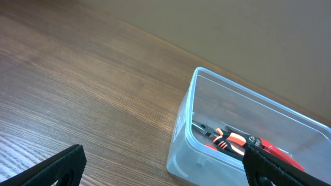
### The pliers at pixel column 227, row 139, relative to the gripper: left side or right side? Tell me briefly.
Right!

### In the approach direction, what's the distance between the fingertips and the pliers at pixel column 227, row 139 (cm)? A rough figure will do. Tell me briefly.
20 centimeters forward.

